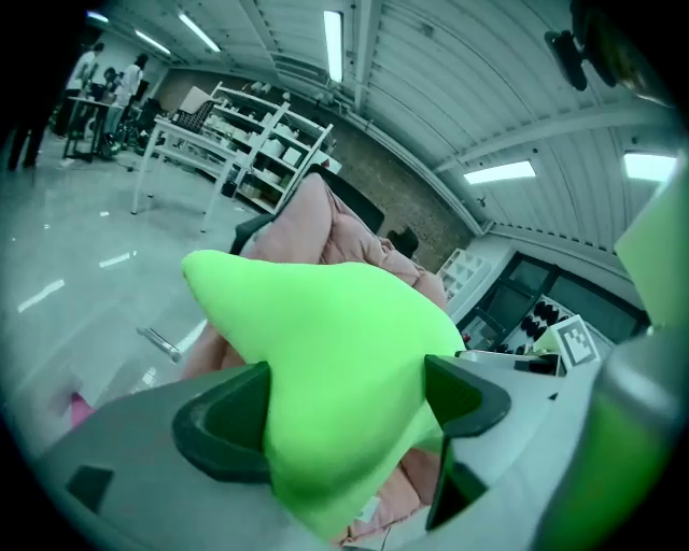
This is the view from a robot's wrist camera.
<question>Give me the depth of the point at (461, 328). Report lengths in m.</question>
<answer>2.81 m</answer>
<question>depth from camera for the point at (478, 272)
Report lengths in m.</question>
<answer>2.50 m</answer>
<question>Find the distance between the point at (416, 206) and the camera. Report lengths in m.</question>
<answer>3.11 m</answer>
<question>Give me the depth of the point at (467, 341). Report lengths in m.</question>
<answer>2.52 m</answer>
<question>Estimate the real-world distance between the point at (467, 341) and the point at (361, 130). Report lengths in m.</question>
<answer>4.60 m</answer>
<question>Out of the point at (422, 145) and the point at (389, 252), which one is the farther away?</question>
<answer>the point at (422, 145)</answer>
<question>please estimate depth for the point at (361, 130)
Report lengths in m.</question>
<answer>2.58 m</answer>
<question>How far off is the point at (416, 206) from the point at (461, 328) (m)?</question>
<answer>2.70 m</answer>
